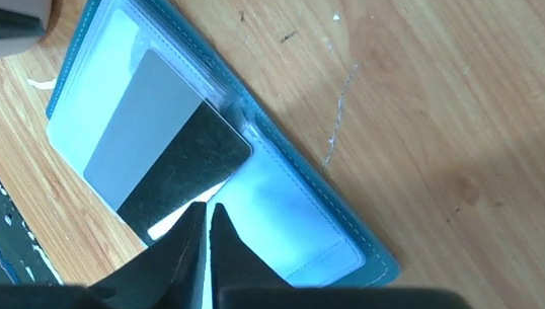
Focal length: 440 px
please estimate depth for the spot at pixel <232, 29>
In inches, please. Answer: 6.0in
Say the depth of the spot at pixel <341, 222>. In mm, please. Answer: 154mm
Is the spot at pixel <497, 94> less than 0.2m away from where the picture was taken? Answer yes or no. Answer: yes
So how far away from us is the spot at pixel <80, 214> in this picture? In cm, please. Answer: 24.5cm
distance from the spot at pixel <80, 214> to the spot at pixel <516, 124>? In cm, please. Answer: 21.9cm
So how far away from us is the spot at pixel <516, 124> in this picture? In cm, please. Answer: 12.2cm
